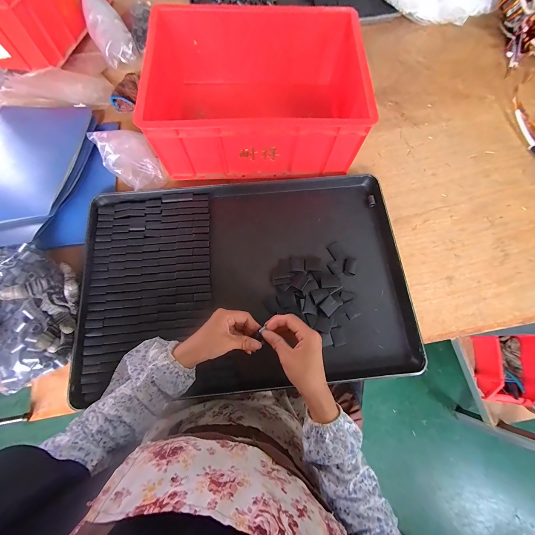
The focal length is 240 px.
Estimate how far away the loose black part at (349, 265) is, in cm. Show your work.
Endpoints: (349, 256), (349, 275)
True size ≈ 3.7 cm
Size in the image = 275 - 256 = 19 px
Depth = focal length · true size / size in the image = 240 · 3.7 / 19 = 46.7 cm
